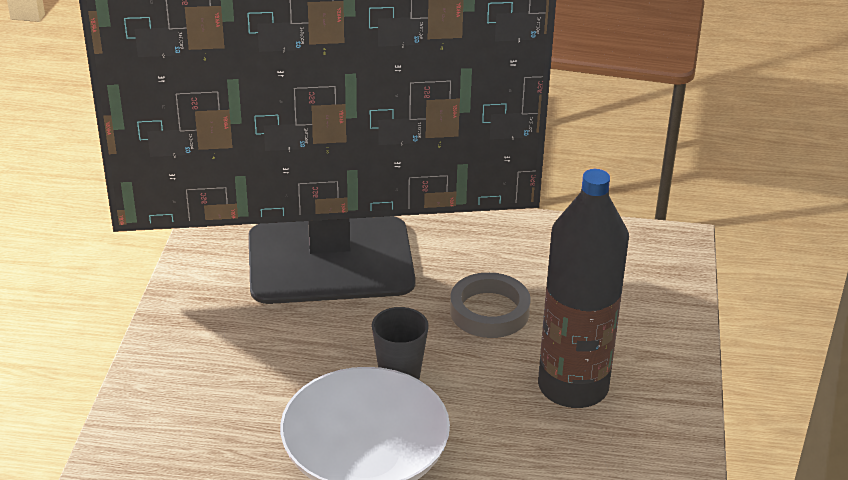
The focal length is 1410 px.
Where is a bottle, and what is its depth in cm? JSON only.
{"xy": [583, 296], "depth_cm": 160.3}
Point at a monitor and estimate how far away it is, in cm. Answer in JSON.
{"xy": [318, 125], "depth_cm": 178.8}
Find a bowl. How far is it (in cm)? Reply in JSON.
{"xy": [365, 426], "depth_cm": 167.3}
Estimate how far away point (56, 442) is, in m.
2.92
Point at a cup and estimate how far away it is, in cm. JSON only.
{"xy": [400, 339], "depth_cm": 173.5}
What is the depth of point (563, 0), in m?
3.50
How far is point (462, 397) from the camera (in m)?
1.72
